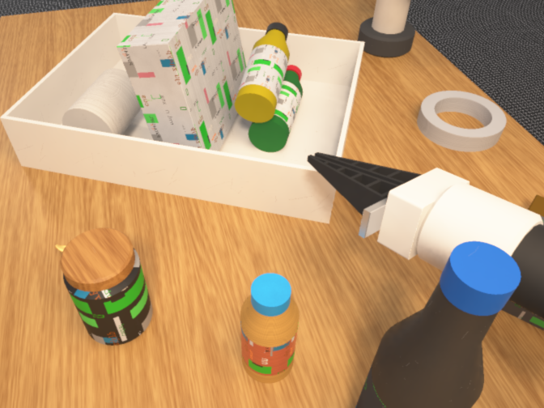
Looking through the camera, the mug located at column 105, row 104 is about 571 millimeters away.
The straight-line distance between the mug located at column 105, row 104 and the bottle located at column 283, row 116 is 221 millimeters.
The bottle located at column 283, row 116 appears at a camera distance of 612 millimeters.
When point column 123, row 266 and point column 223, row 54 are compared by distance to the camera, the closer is point column 123, row 266.
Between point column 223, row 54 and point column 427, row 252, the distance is 397 millimeters.
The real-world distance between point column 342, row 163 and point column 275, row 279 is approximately 118 millimeters.
